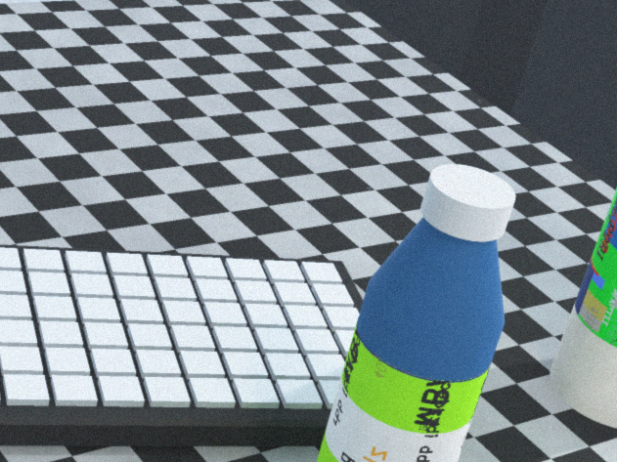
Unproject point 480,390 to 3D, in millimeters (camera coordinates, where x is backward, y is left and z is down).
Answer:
(-548, -62, 57)

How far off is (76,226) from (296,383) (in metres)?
0.165

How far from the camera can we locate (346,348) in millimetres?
678

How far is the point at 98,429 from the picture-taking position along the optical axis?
1.970 ft

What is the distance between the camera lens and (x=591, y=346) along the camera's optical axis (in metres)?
0.694

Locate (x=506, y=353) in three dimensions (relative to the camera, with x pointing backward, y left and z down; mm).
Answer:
(-738, -96, 59)

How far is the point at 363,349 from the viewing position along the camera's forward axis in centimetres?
54.0

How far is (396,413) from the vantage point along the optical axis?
537 mm

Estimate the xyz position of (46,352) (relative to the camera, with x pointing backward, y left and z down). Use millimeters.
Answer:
(-625, 107, 49)

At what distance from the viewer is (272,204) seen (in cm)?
81.5

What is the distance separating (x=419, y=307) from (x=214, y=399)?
13.4 cm

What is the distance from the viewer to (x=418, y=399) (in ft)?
1.748

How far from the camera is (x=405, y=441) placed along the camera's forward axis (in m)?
0.542

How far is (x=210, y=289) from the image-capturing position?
2.279 feet

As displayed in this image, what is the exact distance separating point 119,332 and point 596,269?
0.215 m
